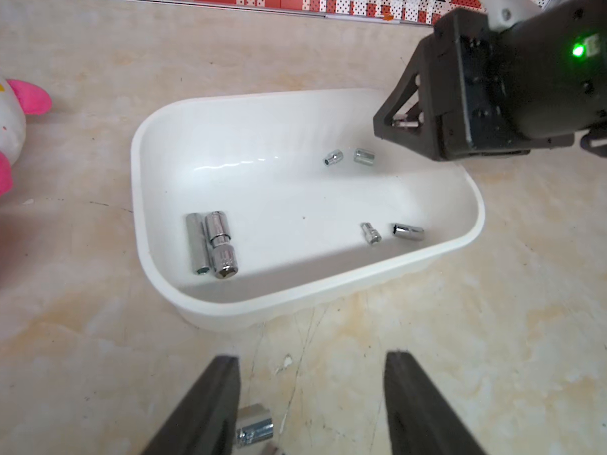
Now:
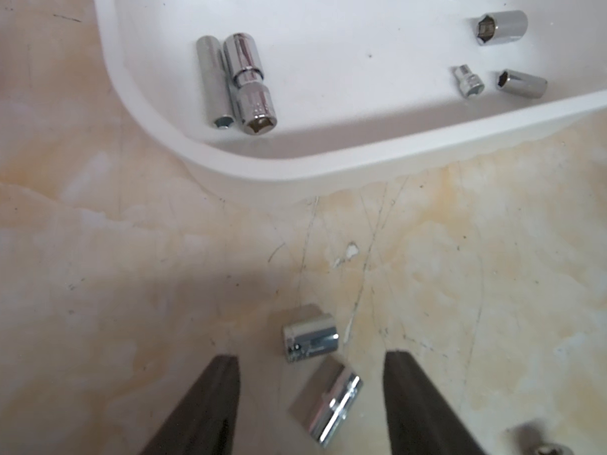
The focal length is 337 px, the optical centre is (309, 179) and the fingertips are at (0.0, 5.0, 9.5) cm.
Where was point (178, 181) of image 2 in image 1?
[167, 315]
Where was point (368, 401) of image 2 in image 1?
out of view
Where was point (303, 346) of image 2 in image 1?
[248, 434]
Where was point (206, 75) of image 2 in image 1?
[192, 239]
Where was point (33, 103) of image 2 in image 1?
[71, 264]
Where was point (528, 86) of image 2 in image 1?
[412, 234]
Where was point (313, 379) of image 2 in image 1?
out of view
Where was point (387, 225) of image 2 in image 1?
[313, 341]
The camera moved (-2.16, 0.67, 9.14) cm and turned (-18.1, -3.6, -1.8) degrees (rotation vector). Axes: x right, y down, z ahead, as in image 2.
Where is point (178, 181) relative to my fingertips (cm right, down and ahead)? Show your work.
Match in image 1: (167, 315)
Lens distortion: small, but non-square pixels can throw off triangulation
Depth by eye ≈ 15.5 cm
Right of the camera = (x - centre x) · depth / focal length = (178 - 309) · 15.5 / 337 = -6.0 cm
Down from the camera = (y - centre y) · depth / focal length = (181 - 179) · 15.5 / 337 = 0.1 cm
Offset = (right, down, depth) - fingertips = (-6.0, 0.1, 15.5) - (0.0, 5.0, 9.5) = (-6.0, -4.9, 6.0) cm
Between the fingers? no
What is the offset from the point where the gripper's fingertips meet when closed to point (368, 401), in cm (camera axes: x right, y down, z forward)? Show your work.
Match in image 1: out of view, so can't triangulate
Depth by eye ≈ 13.6 cm
Right of the camera ≈ 2.4 cm
Down from the camera ≈ 8.4 cm
Offset = (right, down, depth) - fingertips = (2.4, 8.4, 13.6) - (0.0, 5.0, 9.5) = (2.4, 3.4, 4.1) cm
Between the fingers? no
